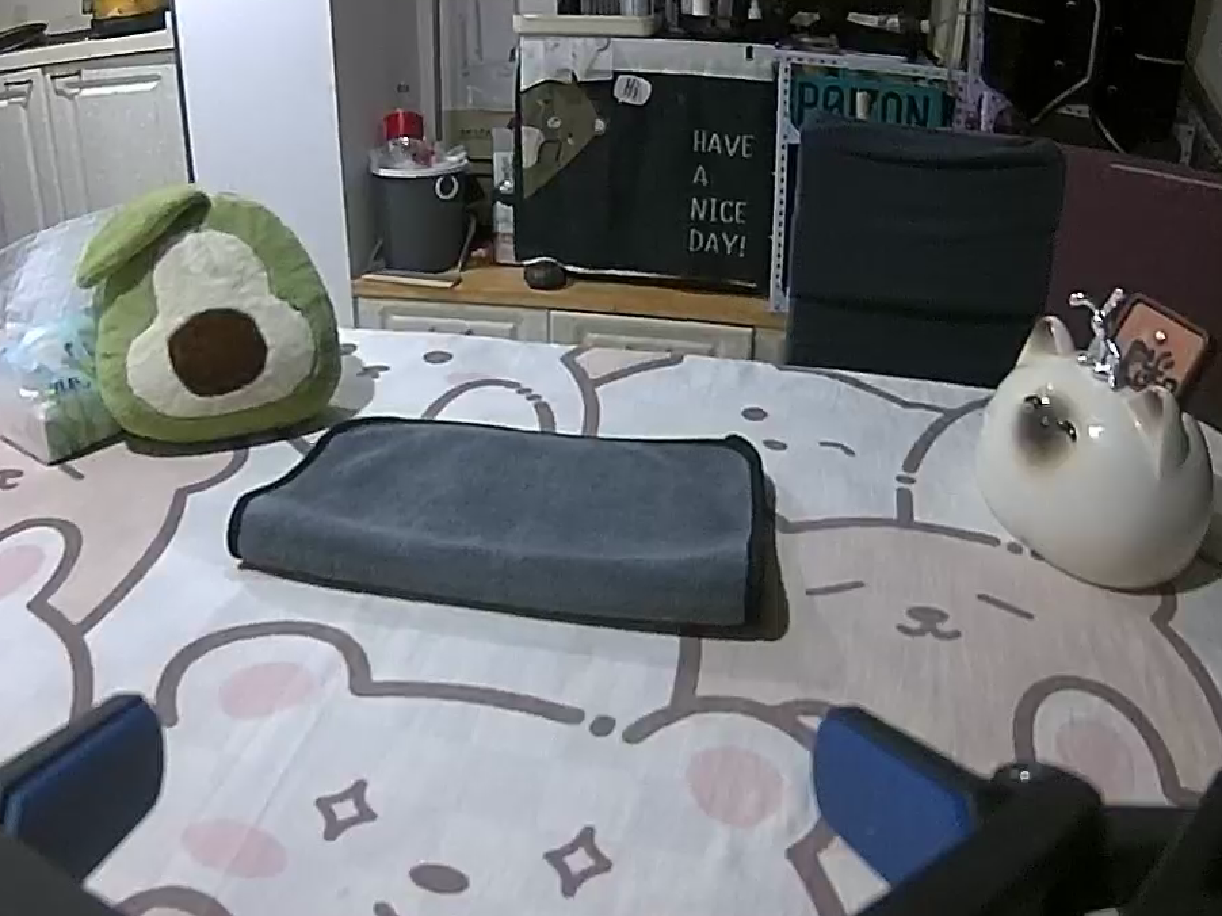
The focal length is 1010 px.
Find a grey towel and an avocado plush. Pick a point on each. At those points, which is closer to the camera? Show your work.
Grey towel: at (645, 533), depth ≈ 57.0 cm
Avocado plush: at (217, 313), depth ≈ 68.2 cm
Compare the depths: 57.0 < 68.2
Closer to the camera: grey towel
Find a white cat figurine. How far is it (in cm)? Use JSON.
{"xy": [1089, 472], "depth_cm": 50.7}
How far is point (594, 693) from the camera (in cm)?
48.1
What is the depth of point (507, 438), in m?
0.686
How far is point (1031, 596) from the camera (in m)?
0.523
